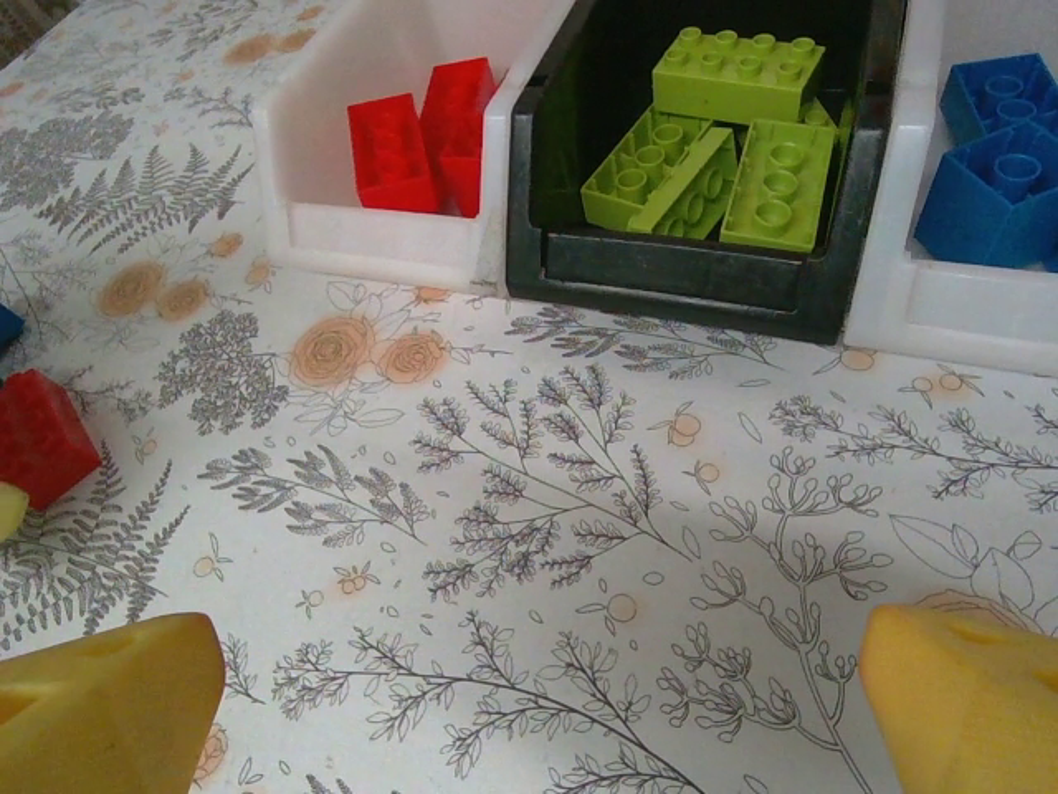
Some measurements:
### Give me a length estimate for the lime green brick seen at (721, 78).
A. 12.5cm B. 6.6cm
B

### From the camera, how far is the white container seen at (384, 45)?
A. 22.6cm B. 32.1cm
B

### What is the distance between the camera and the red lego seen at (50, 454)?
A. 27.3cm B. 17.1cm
A

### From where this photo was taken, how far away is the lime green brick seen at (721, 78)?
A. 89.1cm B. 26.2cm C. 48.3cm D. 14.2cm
B

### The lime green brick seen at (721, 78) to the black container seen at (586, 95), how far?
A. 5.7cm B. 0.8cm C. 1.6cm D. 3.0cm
A

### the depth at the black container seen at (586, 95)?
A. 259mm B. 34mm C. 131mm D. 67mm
A

